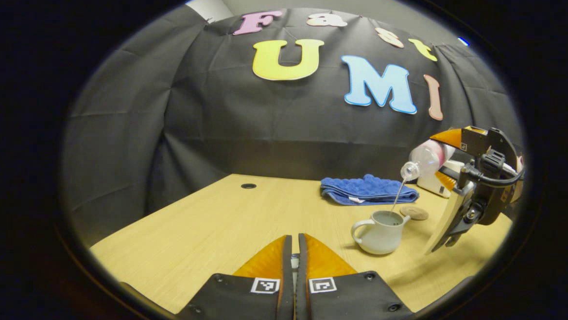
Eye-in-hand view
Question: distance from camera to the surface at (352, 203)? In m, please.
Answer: roughly 0.415 m

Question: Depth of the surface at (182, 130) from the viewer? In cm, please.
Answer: roughly 66.6 cm

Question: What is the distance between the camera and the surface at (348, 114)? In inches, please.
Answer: roughly 23.6 in

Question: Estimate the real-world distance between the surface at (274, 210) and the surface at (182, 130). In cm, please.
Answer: roughly 65.8 cm

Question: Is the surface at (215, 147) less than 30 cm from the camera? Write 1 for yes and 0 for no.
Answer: 0

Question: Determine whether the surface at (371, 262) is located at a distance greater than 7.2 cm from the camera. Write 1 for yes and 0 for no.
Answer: 1

